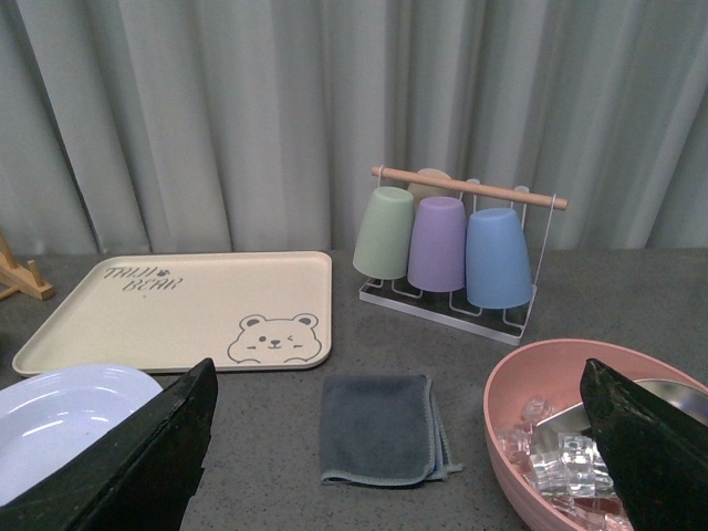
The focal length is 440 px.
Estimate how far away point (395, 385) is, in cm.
48.2
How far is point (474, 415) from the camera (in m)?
0.461
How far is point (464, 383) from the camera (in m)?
0.503
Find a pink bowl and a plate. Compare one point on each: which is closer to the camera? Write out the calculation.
Pink bowl: at (544, 367), depth ≈ 42.0 cm
Plate: at (245, 310), depth ≈ 62.8 cm
Comparison: 42.0 < 62.8
Closer: pink bowl
